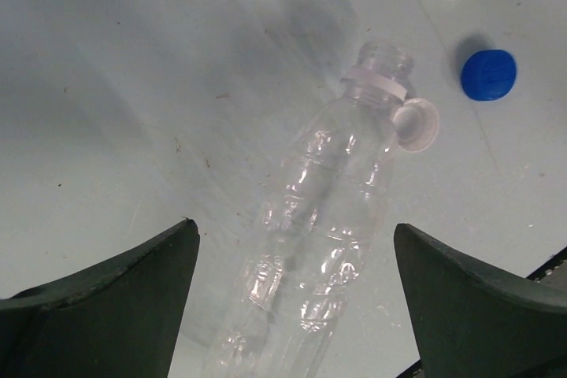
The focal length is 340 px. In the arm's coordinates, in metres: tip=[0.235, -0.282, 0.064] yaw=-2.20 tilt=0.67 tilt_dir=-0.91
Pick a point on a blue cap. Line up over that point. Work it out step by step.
Blue cap: pixel (490, 67)
Going straight down, the gripper lands at: (274, 197)
Error right in the image ≈ 0.127 m
Error up in the image ≈ 0.075 m
Image right, in the arm's axes = (cos(yaw), sin(yaw)) = (cos(-2.20), sin(-2.20)) = (-0.589, -0.808)
Image up, in the arm's axes = (-sin(yaw), cos(yaw)) = (0.808, -0.589)
Move = error right × image right + error up × image up = 0.127 × (-0.589, -0.808) + 0.075 × (0.808, -0.589) = (-0.014, -0.147) m
New position = tip + move = (0.235, -0.282) + (-0.014, -0.147) = (0.221, -0.429) m
Distance to move = √((-0.014)² + (-0.147)²) = 0.148 m
Lined up to begin with (within 0.02 m)? 0.148 ≥ 0.02, so no
